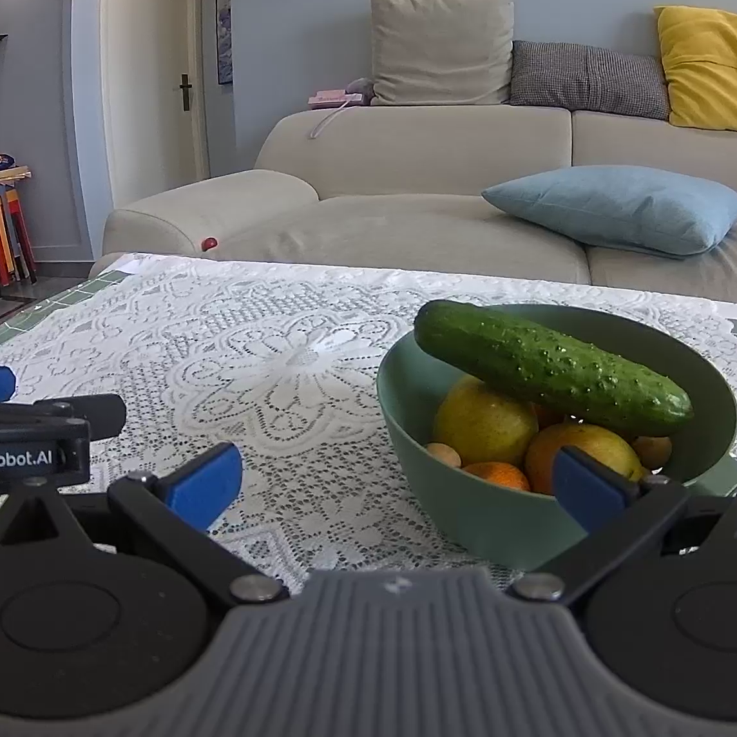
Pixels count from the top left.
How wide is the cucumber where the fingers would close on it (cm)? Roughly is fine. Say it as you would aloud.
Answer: four centimetres
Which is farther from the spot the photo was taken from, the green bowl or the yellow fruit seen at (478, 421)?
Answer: the yellow fruit
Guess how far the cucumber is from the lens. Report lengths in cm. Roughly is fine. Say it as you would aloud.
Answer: twenty-three centimetres
